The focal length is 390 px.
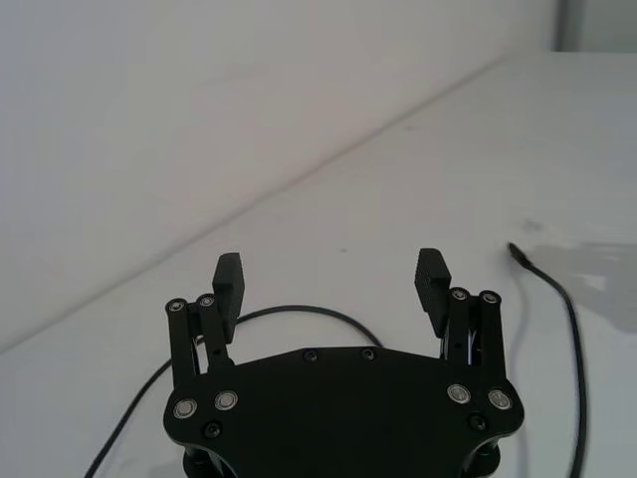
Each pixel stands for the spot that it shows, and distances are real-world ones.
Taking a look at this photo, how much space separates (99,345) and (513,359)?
0.348 meters

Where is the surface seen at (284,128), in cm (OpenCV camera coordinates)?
(-4.2, -14.1, 49.6)

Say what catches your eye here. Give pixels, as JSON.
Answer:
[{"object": "cable", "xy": [299, 308]}]

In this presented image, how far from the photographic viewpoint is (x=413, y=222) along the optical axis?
447 millimetres

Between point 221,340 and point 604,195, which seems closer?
point 221,340

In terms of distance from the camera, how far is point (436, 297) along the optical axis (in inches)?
5.97

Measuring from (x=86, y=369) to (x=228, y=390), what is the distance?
300mm

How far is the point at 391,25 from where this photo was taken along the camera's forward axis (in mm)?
549

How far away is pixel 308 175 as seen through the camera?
1.835ft

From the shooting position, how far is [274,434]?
93mm

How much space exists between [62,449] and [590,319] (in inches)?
15.87

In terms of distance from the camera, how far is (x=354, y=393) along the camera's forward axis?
10.1 cm

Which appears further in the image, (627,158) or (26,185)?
(627,158)

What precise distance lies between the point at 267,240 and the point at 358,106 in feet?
0.840

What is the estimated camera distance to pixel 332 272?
0.394 meters

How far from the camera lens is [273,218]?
0.486m

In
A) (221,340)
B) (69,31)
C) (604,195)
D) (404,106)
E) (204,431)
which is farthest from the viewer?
(404,106)

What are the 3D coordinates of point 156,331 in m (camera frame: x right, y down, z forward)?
(-0.150, 0.084, 0.363)
